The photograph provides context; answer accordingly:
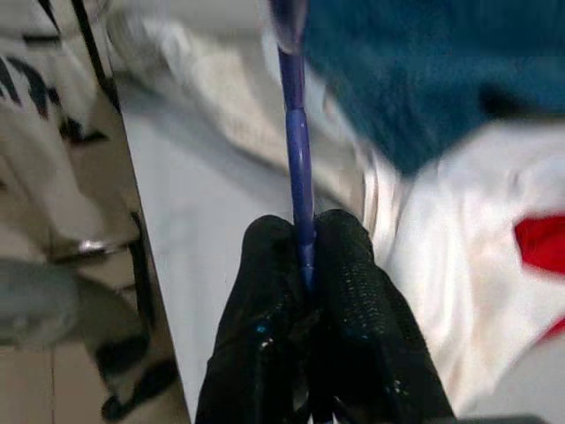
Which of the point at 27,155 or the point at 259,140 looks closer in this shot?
the point at 259,140

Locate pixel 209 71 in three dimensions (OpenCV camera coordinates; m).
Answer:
(-0.067, -0.124, 0.327)

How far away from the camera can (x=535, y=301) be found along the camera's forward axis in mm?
212

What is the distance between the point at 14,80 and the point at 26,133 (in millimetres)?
89

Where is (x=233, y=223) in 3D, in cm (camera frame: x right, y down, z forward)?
(-3.9, 1.3, 28.2)

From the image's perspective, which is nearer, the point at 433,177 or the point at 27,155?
the point at 433,177

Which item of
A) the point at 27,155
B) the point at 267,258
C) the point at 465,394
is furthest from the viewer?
the point at 27,155

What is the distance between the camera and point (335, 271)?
0.069 metres

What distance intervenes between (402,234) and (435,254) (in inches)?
0.96

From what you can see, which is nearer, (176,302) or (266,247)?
(266,247)

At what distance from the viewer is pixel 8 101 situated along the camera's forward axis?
0.506 m

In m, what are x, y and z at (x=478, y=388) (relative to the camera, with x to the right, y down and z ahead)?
(0.106, 0.098, 0.193)

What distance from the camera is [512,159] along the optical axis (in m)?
0.253

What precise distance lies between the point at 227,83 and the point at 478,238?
24.1 cm

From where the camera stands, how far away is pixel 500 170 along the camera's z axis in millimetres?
251

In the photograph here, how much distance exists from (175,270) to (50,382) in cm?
82.0

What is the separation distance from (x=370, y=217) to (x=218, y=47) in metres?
0.223

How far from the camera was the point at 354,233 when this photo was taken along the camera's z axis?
0.078m

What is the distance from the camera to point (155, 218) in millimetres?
276

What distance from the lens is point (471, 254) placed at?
22.8 cm

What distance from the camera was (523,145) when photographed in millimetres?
256

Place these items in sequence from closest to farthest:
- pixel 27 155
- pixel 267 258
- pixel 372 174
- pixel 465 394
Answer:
1. pixel 267 258
2. pixel 465 394
3. pixel 372 174
4. pixel 27 155

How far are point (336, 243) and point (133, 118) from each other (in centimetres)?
33.5
